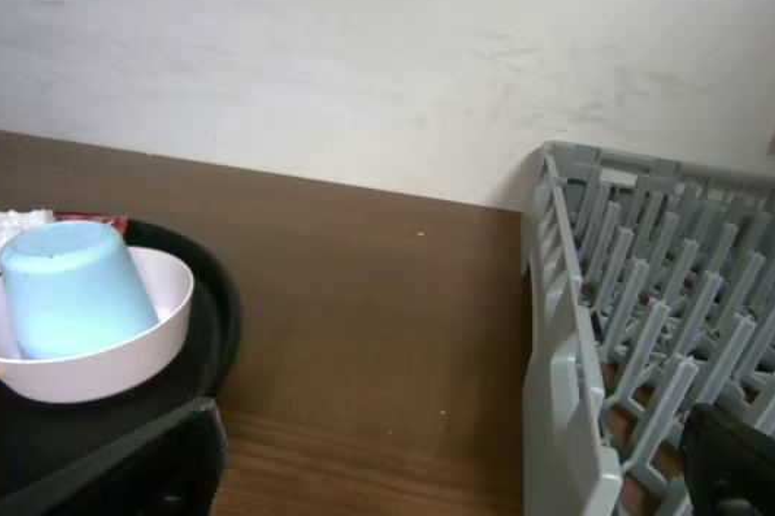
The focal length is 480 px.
Say the blue cup is blown leftward. Does it drift toward the edge or the middle of the image?
The edge.
Should the operator aim the camera further left or right to frame the blue cup in the middle?
Left.
